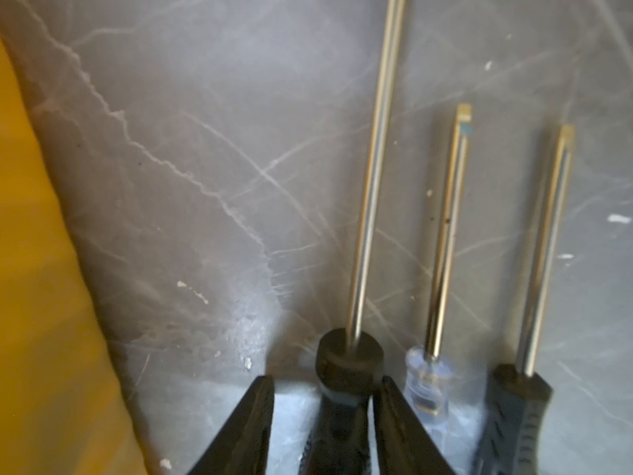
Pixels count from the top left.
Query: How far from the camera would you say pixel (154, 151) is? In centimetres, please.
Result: 8.0 centimetres
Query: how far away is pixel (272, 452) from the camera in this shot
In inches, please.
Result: 4.2 inches
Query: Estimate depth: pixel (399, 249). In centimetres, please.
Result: 8.5 centimetres
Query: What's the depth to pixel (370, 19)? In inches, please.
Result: 2.8 inches
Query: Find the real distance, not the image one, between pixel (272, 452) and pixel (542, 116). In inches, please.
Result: 5.6 inches
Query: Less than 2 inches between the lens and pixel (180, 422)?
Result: no
